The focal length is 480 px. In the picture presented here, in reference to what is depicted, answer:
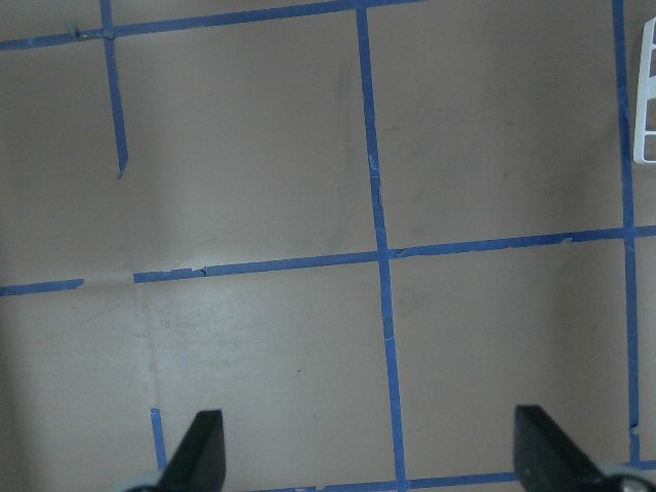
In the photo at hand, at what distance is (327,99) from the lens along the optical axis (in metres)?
0.45

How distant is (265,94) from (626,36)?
1.117 ft

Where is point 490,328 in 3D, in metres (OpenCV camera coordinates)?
(0.158, 0.081, 0.471)

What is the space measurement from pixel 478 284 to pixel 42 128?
1.485 ft

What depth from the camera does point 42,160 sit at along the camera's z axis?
0.47 m

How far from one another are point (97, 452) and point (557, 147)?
1.821ft

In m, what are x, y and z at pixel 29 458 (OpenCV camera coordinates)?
(-0.319, 0.225, 0.501)

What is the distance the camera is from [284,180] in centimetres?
46.3

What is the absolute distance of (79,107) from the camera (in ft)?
1.51

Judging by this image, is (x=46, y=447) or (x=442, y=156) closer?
(x=442, y=156)

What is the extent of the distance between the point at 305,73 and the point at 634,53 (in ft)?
1.01

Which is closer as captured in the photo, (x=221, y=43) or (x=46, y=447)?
(x=221, y=43)

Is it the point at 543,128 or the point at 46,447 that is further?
the point at 46,447

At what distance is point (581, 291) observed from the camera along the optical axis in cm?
46.4

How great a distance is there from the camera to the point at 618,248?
18.05 inches

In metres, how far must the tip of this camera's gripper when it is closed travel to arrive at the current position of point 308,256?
0.32

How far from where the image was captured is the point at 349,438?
1.596ft

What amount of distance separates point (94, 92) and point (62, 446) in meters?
0.36

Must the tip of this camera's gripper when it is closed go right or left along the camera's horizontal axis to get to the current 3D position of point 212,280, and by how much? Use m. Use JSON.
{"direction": "left", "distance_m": 0.129}

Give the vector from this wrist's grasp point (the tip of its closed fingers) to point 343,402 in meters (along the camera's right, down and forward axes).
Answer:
(0.002, 0.101, 0.323)

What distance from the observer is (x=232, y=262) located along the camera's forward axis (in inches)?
18.60

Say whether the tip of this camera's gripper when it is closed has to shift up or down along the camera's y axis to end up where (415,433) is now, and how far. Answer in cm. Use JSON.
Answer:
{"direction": "down", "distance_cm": 13.2}

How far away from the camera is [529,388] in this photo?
475mm

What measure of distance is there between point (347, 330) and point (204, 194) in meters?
0.20

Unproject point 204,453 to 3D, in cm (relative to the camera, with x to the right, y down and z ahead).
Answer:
(-3.3, 5.4, 12.4)
